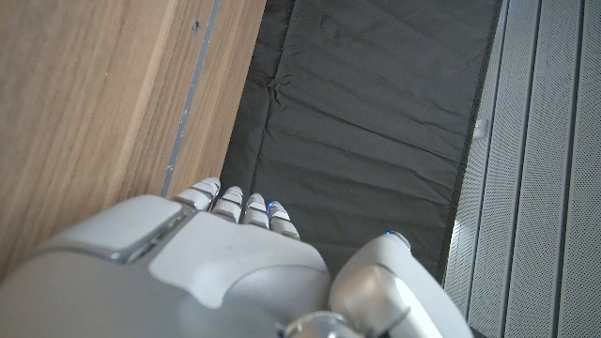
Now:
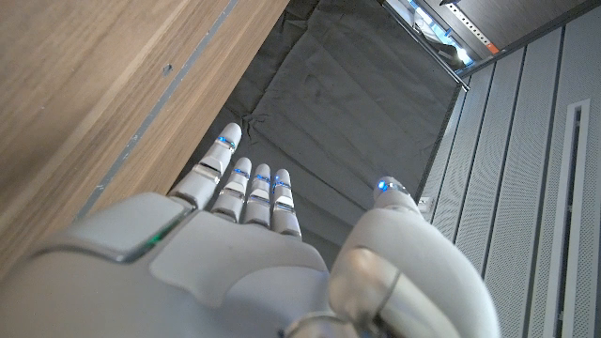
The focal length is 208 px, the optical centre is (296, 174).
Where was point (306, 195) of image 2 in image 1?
[349, 147]
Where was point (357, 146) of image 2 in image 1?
[392, 80]
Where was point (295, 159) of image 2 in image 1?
[328, 113]
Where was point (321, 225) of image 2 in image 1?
[371, 174]
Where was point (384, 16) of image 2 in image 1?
out of view
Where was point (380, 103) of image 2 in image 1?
[410, 22]
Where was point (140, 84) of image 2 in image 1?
[177, 47]
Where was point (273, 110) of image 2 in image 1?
[295, 68]
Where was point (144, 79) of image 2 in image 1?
[178, 40]
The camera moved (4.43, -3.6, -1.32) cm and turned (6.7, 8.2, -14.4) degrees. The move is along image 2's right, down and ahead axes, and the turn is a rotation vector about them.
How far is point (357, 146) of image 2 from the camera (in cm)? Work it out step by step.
Same point in image 1: (392, 80)
Lens distortion: small, but non-square pixels can throw off triangulation
Depth ≈ 80.8 cm
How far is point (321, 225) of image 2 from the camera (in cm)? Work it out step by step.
Same point in image 1: (371, 174)
Lens distortion: small
Without the rotation = (371, 174) rotated by (-6.7, -8.2, 14.4) degrees = (334, 212)
Disparity in x = 334 - 321 = 13 px
Pixels from centre = 334 - 296 = 38 px
Depth = (focal length * move right - pixels from centre * move ahead) / disparity = (208 * 4.43 - 38 * (-1.32)) / 13 = (921.44 - (-50.16)) / 13 = 971.6 / 13 = 74.7 cm
